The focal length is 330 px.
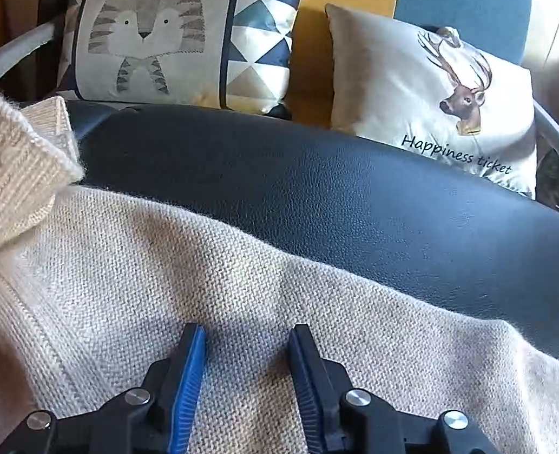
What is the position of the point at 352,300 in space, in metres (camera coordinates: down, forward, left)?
(0.031, 0.140, -0.032)

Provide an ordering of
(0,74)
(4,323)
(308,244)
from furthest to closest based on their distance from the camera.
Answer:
(0,74), (308,244), (4,323)

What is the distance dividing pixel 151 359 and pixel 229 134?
17.2cm

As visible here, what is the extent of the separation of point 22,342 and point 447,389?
17.0 cm

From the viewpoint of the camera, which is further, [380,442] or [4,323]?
[4,323]

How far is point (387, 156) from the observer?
24.9cm

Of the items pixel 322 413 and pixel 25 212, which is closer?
pixel 322 413

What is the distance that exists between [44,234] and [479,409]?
0.695ft

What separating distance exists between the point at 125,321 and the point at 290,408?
69mm

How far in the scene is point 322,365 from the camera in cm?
9.1

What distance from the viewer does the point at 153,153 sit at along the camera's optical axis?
21.0 cm

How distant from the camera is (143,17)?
0.51 m

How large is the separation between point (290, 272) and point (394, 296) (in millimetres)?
50

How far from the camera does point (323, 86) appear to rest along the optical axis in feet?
2.12

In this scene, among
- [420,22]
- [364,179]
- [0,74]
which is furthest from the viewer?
[420,22]

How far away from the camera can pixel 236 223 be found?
0.586ft

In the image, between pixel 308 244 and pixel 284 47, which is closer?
pixel 308 244

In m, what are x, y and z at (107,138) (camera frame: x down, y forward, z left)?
(-0.068, 0.218, 0.125)

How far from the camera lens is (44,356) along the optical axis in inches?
3.50

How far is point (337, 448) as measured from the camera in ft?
0.20

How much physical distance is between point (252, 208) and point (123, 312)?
9.5 cm

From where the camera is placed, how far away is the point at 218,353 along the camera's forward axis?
112 millimetres

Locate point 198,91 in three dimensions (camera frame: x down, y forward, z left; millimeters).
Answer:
(-259, 581, 146)
